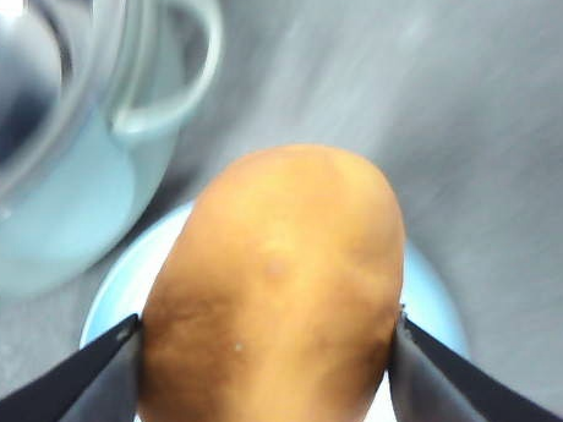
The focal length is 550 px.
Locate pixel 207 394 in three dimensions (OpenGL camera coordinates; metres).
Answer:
(-0.014, -0.036, -0.106)

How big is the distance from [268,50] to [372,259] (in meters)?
0.262

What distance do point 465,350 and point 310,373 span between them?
0.793ft

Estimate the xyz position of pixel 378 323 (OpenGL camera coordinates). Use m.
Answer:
(0.020, -0.024, -0.115)

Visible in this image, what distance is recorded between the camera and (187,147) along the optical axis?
0.338 m

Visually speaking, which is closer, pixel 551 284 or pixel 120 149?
pixel 120 149

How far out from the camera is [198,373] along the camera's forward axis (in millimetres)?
107

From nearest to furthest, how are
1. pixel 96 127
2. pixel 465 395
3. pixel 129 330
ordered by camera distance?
pixel 465 395 < pixel 129 330 < pixel 96 127

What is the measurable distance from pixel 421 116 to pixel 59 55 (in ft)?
0.717

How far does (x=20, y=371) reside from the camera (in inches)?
12.25

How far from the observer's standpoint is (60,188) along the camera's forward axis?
0.692ft

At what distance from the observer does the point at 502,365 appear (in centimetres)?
31.8

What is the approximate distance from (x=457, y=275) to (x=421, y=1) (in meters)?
0.176

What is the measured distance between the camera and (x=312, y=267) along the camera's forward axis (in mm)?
108

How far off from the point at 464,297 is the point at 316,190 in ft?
0.776

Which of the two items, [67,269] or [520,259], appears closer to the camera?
[67,269]

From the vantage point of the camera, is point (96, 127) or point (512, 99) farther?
point (512, 99)

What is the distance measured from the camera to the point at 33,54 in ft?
1.061

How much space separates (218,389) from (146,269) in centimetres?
21.2

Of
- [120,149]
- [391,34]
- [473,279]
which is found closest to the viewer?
[120,149]

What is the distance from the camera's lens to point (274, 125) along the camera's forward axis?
0.342 m

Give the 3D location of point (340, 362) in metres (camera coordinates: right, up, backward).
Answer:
(0.012, -0.030, -0.108)

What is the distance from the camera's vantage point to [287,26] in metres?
0.355
